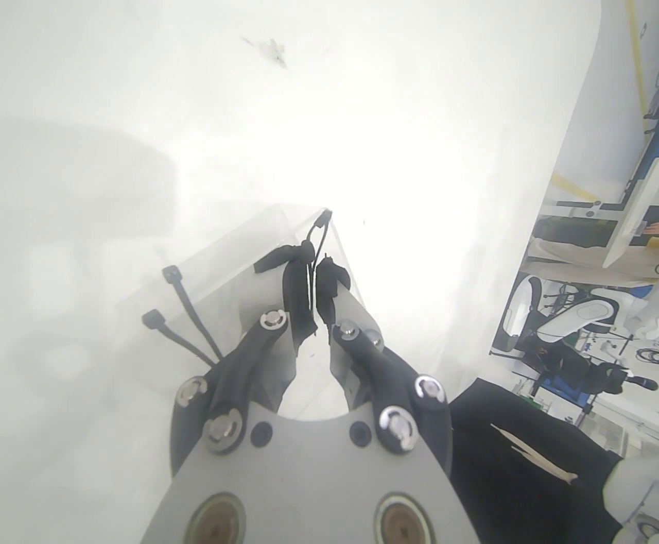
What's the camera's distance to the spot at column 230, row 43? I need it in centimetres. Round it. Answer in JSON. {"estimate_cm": 10}
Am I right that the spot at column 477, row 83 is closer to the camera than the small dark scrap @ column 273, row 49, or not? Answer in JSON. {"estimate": false}
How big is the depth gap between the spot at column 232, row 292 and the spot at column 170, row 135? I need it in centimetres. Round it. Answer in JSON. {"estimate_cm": 3}
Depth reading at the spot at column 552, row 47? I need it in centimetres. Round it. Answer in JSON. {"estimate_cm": 25}
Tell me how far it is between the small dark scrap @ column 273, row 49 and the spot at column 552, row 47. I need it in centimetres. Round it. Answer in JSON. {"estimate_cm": 35}
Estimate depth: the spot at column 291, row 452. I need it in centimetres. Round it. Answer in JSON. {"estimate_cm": 6}
